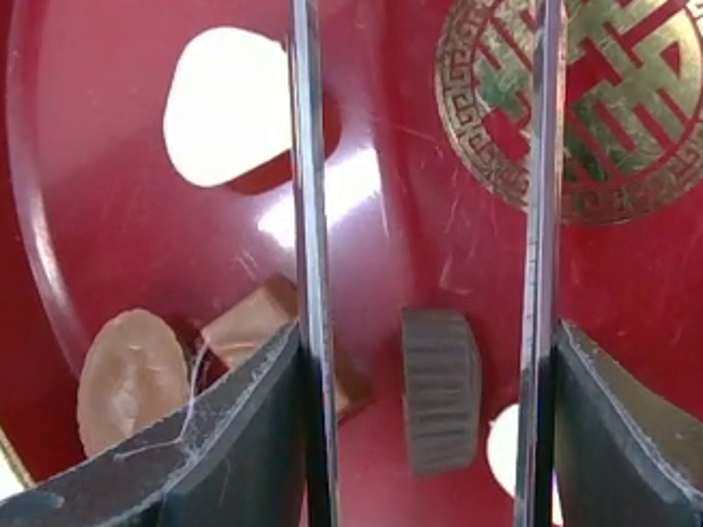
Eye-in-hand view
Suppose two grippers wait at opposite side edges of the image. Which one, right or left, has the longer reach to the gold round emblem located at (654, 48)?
Left
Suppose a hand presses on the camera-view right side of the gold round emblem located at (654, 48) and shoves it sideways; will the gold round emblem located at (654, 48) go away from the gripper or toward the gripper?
Toward the gripper
